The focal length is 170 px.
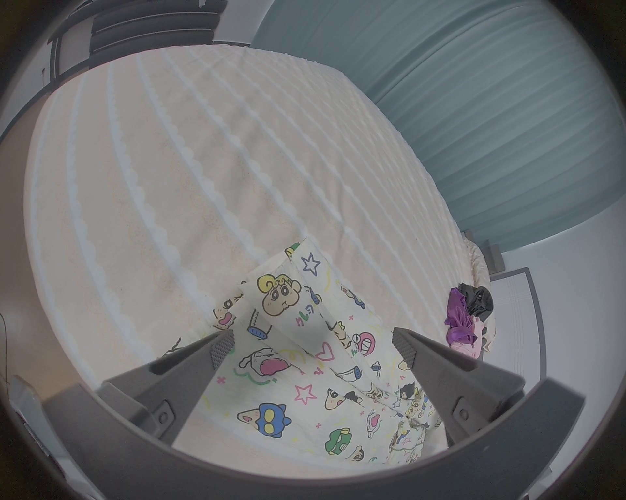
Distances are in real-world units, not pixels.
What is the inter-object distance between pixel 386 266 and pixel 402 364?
0.197 meters

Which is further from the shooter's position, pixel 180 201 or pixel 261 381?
pixel 180 201

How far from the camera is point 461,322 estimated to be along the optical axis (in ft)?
1.423

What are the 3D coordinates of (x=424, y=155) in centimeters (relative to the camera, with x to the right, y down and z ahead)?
(89.4, -75.5, 108.6)

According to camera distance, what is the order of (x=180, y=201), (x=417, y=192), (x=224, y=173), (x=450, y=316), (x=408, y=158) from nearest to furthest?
(x=180, y=201) → (x=224, y=173) → (x=450, y=316) → (x=417, y=192) → (x=408, y=158)

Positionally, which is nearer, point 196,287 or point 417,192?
point 196,287

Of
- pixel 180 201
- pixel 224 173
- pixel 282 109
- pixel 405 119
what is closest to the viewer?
pixel 180 201

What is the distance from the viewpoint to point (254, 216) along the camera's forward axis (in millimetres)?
205

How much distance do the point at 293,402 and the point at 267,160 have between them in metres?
0.324

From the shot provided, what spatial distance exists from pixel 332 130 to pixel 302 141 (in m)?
0.148

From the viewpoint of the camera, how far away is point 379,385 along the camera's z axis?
21.5cm

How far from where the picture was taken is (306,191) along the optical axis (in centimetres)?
26.7

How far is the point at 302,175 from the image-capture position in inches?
10.76

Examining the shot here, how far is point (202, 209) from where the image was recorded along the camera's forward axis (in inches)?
6.70

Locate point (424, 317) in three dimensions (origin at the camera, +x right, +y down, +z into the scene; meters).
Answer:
(0.284, 0.170, 0.361)

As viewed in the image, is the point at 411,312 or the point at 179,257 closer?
the point at 179,257

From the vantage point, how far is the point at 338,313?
218 mm

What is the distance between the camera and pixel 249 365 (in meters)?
0.137

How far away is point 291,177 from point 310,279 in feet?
0.542

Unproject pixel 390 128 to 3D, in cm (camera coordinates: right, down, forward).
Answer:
(43.8, -67.6, 76.4)

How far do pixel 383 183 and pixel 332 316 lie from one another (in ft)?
1.309

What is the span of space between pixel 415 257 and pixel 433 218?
0.368m

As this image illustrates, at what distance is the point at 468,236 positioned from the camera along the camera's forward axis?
1.240m
